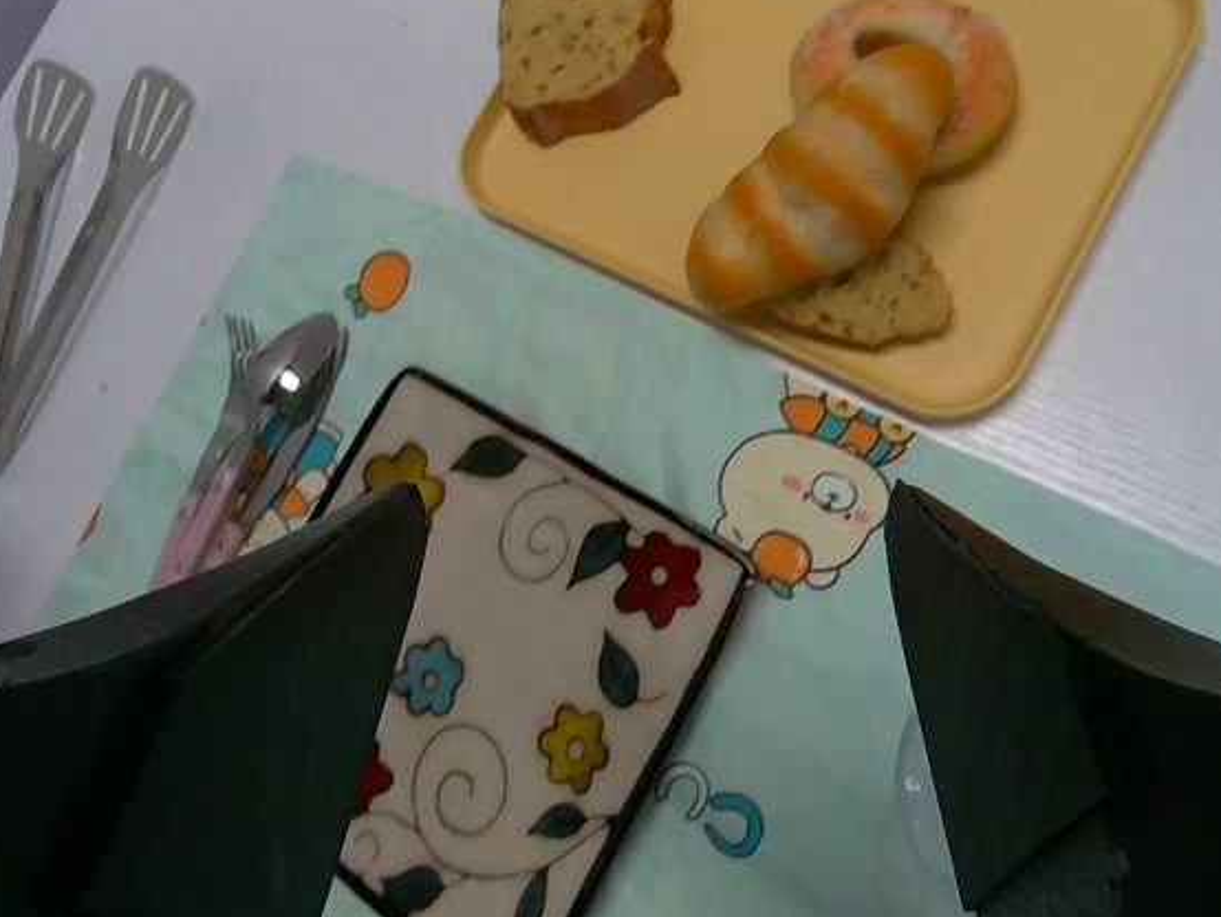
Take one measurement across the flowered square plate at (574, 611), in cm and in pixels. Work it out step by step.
Actual size: about 21.1 cm
Edges: (355, 886), (583, 462)
Size in the image = sqrt((583 - 355)^2 + (886 - 462)^2) = 481 px
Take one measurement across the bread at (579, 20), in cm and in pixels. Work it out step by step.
Actual size: about 8.6 cm
Edges: (499, 27), (670, 14)
Size in the image = sqrt((670 - 499)^2 + (27 - 14)^2) = 171 px
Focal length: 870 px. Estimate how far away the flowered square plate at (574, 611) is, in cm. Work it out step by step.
Distance = focal length * actual size / size in the image = 870 * 21.1 / 481 = 38.2 cm
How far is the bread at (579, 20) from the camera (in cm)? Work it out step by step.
Distance = focal length * actual size / size in the image = 870 * 8.6 / 171 = 43.8 cm
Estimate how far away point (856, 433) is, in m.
0.366
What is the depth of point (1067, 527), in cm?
33.1
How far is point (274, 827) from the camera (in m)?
0.093
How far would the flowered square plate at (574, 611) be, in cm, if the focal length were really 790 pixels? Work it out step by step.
Distance = focal length * actual size / size in the image = 790 * 21.1 / 481 = 34.7 cm
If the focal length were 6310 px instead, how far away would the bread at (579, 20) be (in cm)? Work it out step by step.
Distance = focal length * actual size / size in the image = 6310 * 8.6 / 171 = 317.3 cm
